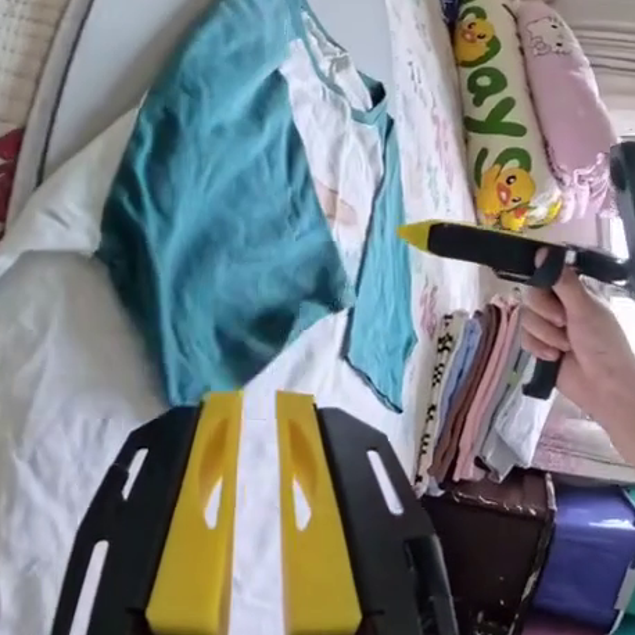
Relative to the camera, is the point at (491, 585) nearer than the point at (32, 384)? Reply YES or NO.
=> NO
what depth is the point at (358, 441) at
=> about 9.8 cm
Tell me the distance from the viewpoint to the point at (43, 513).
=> about 11.4 cm
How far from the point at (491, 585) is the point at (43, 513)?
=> about 131.7 cm
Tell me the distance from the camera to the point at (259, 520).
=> about 22.4 cm
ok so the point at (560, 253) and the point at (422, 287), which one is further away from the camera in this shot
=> the point at (422, 287)
